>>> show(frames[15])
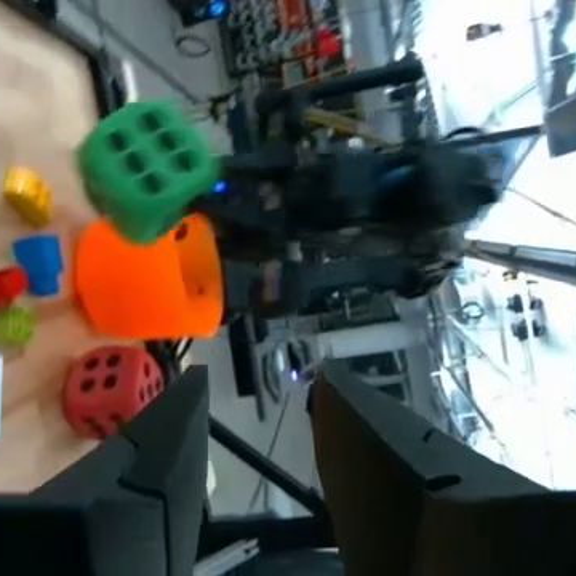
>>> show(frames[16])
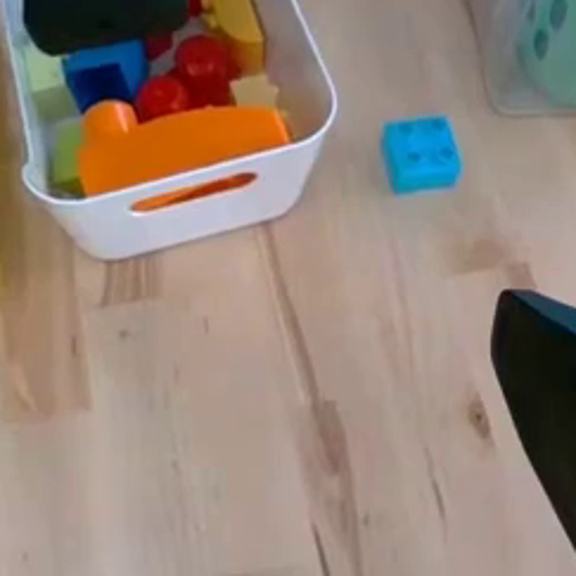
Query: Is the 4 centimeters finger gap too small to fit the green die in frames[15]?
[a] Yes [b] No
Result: a
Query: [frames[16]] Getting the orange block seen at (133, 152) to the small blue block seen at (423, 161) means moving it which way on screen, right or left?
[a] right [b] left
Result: a
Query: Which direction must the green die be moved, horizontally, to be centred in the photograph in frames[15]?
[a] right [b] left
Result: a
